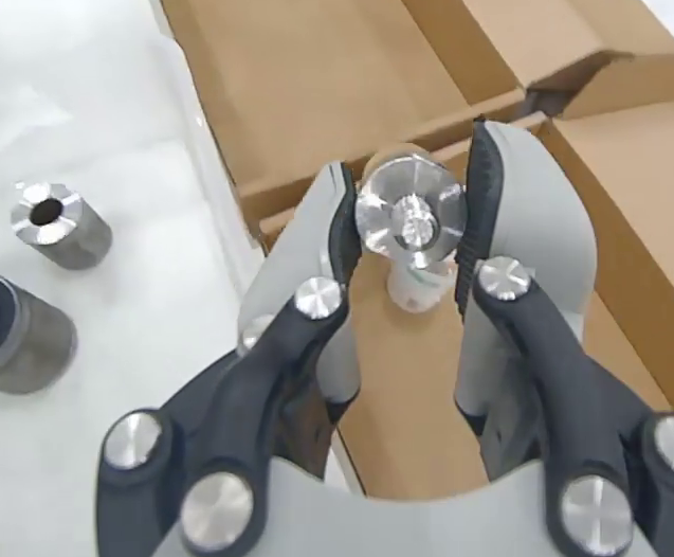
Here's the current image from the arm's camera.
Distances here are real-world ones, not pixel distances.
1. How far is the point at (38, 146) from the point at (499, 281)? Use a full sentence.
The real-world distance between the point at (38, 146) and the point at (499, 281) is approximately 392 millimetres.
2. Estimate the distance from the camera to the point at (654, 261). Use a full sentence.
The point at (654, 261) appears at a camera distance of 290 millimetres.
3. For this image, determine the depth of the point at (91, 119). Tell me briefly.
The camera depth at the point at (91, 119) is 389 millimetres.
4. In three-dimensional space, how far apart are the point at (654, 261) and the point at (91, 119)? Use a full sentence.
The point at (654, 261) and the point at (91, 119) are 407 millimetres apart.
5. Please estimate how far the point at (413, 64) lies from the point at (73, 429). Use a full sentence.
The direct distance between the point at (413, 64) and the point at (73, 429) works out to 342 millimetres.
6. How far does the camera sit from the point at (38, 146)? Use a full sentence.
The camera is separated from the point at (38, 146) by 381 millimetres.
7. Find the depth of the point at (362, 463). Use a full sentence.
The distance from the camera to the point at (362, 463) is 322 millimetres.
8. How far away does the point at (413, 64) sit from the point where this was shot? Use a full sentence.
The z-distance from the camera to the point at (413, 64) is 404 millimetres.
